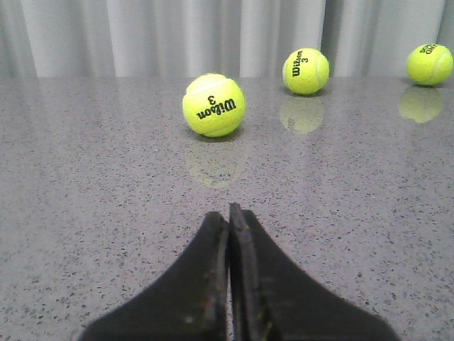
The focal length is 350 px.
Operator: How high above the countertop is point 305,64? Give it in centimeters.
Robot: 4.7cm
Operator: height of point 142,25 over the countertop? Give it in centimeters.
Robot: 8.7cm
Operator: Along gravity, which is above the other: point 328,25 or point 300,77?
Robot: Point 328,25
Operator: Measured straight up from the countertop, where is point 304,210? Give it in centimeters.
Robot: 0.0cm
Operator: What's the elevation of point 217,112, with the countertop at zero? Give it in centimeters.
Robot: 3.5cm
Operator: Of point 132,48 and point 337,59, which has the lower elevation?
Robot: Point 337,59
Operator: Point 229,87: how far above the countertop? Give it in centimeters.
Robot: 5.6cm
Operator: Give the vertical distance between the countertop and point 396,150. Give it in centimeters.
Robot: 0.0cm
